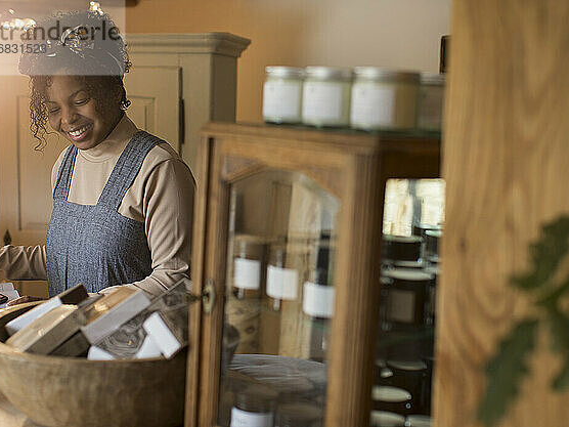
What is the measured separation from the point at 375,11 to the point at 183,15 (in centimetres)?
100

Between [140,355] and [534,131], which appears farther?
[140,355]

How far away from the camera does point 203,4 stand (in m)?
3.15

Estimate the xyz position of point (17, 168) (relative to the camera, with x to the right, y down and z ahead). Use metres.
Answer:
(-1.25, -0.21, 3.48)

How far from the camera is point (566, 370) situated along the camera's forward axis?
0.55m

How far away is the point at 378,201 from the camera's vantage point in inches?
34.5

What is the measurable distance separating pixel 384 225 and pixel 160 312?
1.40ft

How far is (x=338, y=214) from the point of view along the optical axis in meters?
0.91

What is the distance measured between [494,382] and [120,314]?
0.71 meters

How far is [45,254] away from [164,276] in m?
0.65

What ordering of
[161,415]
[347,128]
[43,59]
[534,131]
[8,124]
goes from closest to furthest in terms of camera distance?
1. [534,131]
2. [347,128]
3. [161,415]
4. [43,59]
5. [8,124]

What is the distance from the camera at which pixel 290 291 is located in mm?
1042

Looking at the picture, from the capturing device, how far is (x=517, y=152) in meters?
0.75

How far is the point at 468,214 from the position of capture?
0.78 m

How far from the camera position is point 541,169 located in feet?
2.40

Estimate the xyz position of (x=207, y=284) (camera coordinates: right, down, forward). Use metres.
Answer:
(-0.11, 0.10, 1.09)

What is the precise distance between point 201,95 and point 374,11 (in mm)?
704

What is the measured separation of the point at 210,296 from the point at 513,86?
0.54 m

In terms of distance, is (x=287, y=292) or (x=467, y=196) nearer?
(x=467, y=196)

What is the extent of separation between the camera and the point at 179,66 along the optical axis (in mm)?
2800

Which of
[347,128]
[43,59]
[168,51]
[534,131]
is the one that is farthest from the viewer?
[168,51]

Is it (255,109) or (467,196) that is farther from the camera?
(255,109)

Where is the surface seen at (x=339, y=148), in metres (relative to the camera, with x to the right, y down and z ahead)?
(0.07, -0.08, 0.90)
